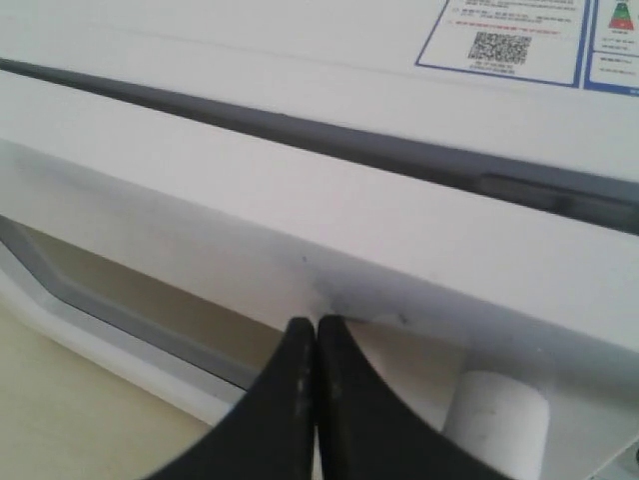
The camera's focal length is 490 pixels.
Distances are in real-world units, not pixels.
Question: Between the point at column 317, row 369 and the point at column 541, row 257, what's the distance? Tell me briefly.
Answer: About 0.048 meters, straight-line.

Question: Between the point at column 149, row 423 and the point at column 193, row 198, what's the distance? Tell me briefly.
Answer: About 0.294 meters, straight-line.

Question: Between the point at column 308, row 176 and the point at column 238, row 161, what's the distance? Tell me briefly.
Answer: About 0.019 meters, straight-line.

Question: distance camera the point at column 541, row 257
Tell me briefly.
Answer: Maybe 0.093 meters.

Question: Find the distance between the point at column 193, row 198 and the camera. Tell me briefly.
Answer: The point at column 193, row 198 sits about 0.116 meters away.

